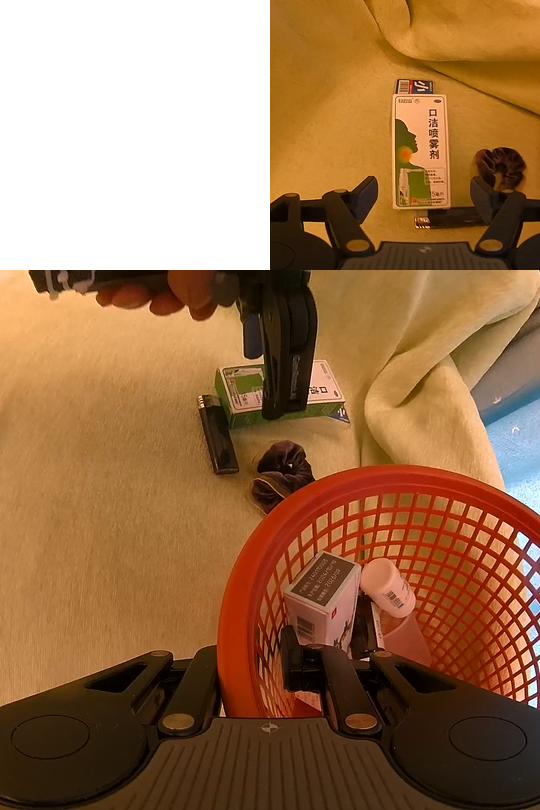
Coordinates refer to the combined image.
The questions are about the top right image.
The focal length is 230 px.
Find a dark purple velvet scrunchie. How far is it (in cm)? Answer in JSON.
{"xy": [504, 166], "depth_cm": 24.1}
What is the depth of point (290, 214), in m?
0.076
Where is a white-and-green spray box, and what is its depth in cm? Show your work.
Location: (420, 151)
Edge pixels: (420, 94), (421, 208)
Apparent size = √((421 - 420)² + (208 - 94)²) = 114 px
Real size ≈ 11.4 cm
Depth = focal length · real size / apparent size = 230 · 11.4 / 114 = 23.0 cm
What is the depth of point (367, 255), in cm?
6.1
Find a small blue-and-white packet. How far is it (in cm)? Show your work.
Location: (415, 86)
Edge pixels: (396, 86), (433, 86)
Apparent size = 433 - 396 = 37 px
Real size ≈ 4.9 cm
Depth = focal length · real size / apparent size = 230 · 4.9 / 37 = 30.5 cm
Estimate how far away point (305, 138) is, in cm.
25.9
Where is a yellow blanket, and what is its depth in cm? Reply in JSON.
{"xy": [278, 69], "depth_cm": 20.4}
